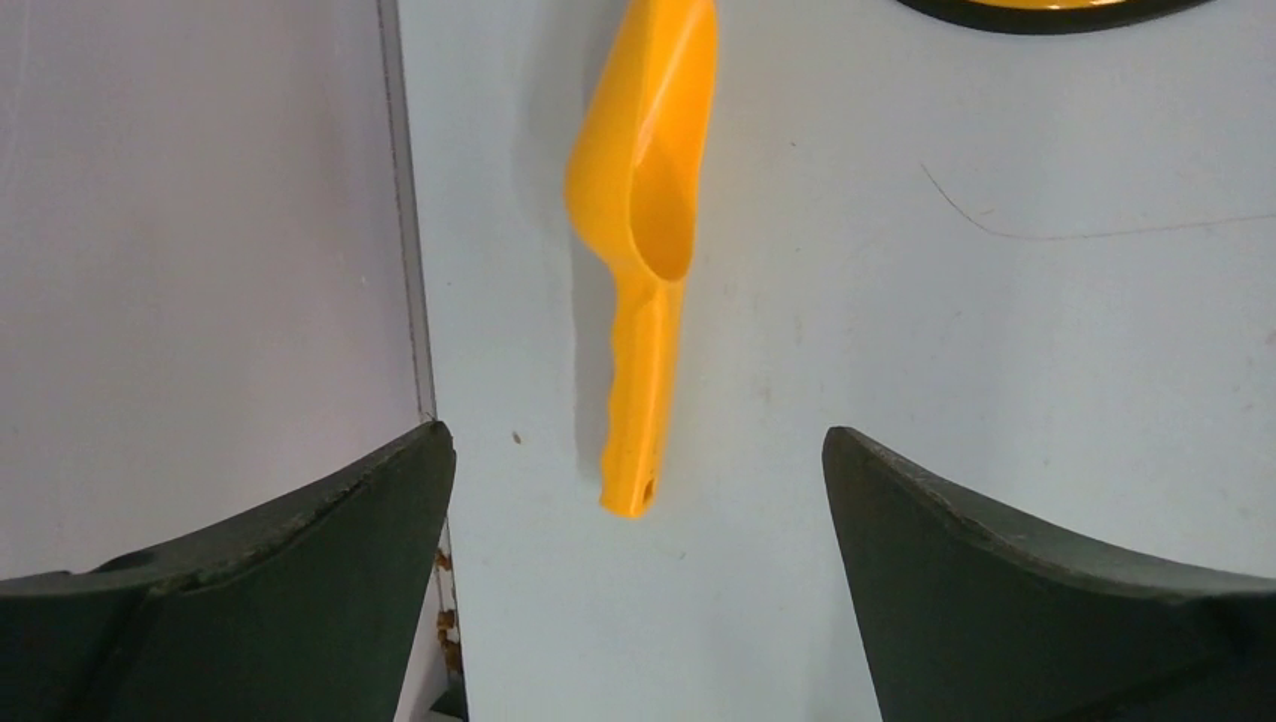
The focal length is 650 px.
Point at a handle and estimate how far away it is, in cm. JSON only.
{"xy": [649, 297], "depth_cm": 24.5}
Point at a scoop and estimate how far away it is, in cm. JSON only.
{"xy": [640, 142], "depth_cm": 21.7}
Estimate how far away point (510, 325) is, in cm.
31.3
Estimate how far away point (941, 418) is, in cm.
25.7
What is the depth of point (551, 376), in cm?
31.2
